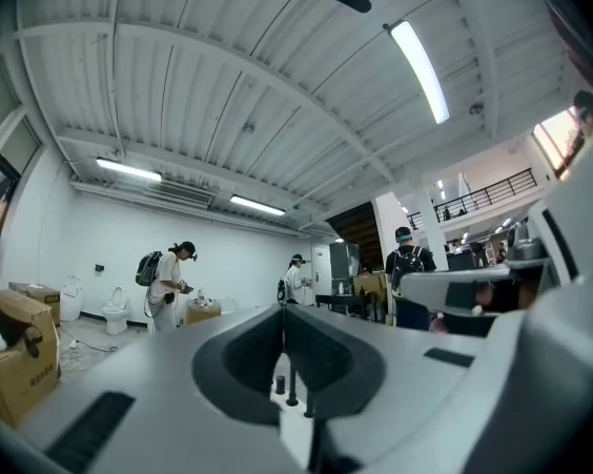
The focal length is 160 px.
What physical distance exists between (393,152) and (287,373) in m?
3.390

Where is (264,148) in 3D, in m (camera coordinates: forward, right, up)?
(2.030, -0.444, 1.256)

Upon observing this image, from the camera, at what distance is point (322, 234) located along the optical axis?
5.054m

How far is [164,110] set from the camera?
1.176m

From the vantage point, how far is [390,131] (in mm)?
1740

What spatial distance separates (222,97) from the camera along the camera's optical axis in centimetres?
122.5

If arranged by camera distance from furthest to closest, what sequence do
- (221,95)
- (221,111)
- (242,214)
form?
(242,214), (221,111), (221,95)

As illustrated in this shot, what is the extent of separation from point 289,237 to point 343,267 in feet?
6.673

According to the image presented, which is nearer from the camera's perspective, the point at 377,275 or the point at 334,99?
the point at 334,99

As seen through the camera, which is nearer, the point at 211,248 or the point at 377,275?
the point at 377,275

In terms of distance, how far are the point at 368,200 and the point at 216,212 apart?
129.06 inches

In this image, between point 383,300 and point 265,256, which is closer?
point 383,300

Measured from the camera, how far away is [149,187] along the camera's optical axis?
7.023 feet

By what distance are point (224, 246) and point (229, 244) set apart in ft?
0.460

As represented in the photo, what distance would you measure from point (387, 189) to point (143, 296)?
16.919 feet

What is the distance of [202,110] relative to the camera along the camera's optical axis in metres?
1.327

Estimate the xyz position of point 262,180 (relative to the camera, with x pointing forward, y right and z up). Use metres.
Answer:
(2.746, -0.619, 1.040)

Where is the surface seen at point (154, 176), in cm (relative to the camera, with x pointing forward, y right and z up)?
(179.7, -217.7, 91.8)

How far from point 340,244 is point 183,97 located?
3.757m

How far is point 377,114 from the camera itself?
150.2 cm

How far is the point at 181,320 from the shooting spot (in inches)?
85.86

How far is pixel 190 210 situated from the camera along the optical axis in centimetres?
287.2

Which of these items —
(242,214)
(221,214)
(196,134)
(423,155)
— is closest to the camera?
(196,134)
